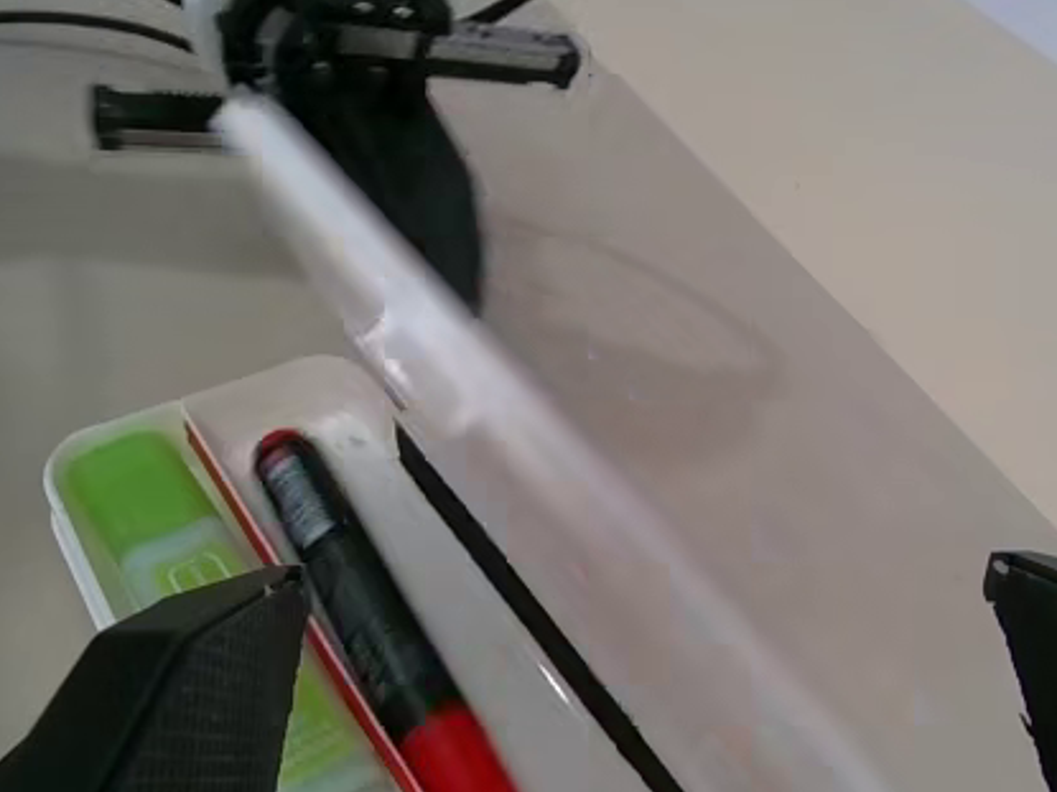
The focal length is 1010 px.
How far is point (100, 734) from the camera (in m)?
0.066
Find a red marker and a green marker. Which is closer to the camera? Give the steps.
Red marker: pixel (416, 699), depth ≈ 23.2 cm
Green marker: pixel (138, 497), depth ≈ 26.3 cm
Depths: 23.2 < 26.3
Answer: red marker
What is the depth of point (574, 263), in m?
0.383
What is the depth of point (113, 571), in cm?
24.8
